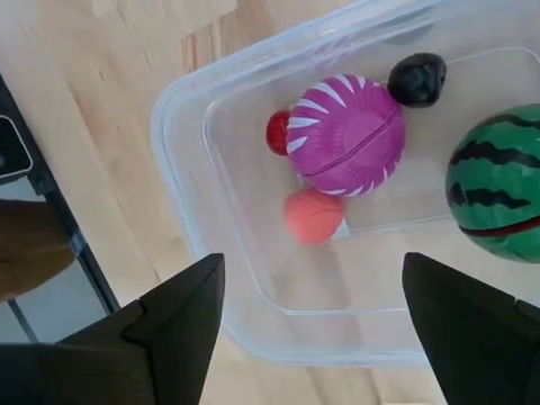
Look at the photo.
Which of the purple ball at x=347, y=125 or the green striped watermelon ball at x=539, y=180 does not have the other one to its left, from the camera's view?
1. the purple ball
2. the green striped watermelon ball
1
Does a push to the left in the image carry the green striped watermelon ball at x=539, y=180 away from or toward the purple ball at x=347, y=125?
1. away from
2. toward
2
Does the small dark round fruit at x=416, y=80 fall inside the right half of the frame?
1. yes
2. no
1
